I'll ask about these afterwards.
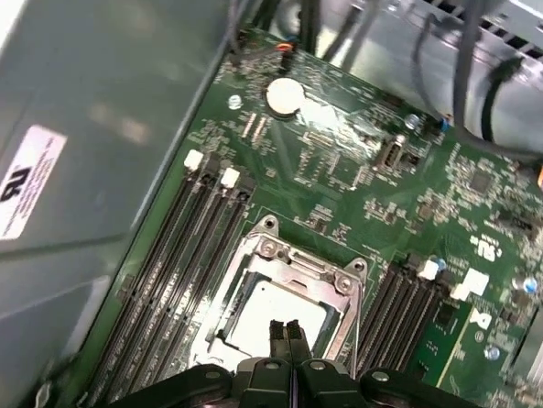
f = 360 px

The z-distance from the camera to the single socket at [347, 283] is 20 centimeters.
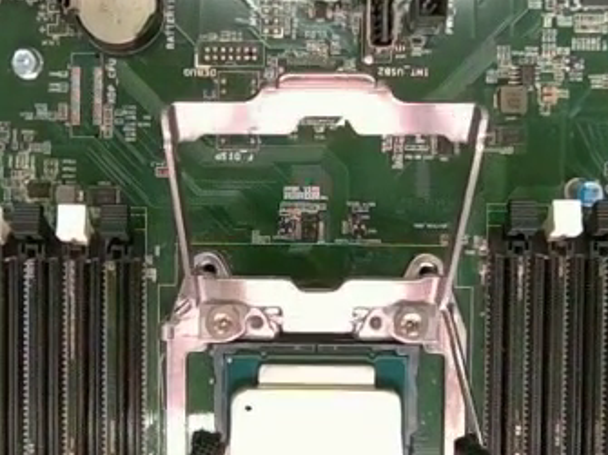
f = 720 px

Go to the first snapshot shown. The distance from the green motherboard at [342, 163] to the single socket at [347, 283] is 7 centimeters.
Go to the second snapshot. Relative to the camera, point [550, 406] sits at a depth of 18 centimeters.
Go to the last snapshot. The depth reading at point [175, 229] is 18 centimeters.
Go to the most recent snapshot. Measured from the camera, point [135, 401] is 18 centimeters away.
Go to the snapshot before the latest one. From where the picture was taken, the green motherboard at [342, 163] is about 21 centimeters away.
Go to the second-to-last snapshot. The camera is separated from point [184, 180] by 20 centimeters.
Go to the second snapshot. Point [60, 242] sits 18 centimeters from the camera.
